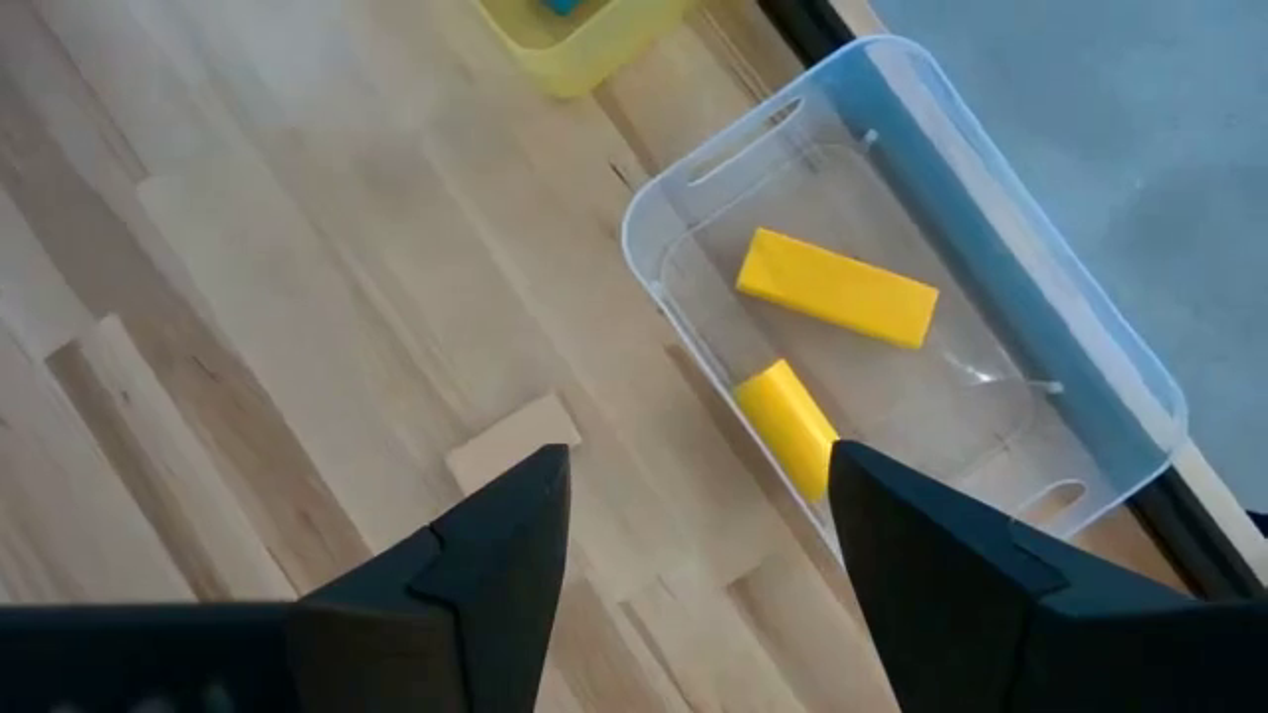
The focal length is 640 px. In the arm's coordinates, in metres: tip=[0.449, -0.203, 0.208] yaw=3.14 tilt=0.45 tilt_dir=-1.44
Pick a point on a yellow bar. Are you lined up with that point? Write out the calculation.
Yellow bar: at (785, 416)
Spot straight below the gripper: (693, 430)
Error right in the picture ≈ 0.040 m
Error up in the picture ≈ 0.007 m
Picture right, in the arm's axes = (cos(yaw), sin(yaw)) = (cos(3.14), sin(3.14)) = (-1.000, 0.002)
Picture up, in the arm's axes = (-sin(yaw), cos(yaw)) = (-0.002, -1.000)
Move = error right × picture right + error up × picture up = 0.040 × (-1.000, 0.002) + 0.007 × (-0.002, -1.000) = (-0.040, -0.007) m
New position = tip + move = (0.449, -0.203) + (-0.040, -0.007) = (0.409, -0.210) m
Distance to move = √((-0.040)² + (-0.007)²) = 0.041 m
Lined up (within 0.02 m)? 0.041 ≥ 0.02, so no
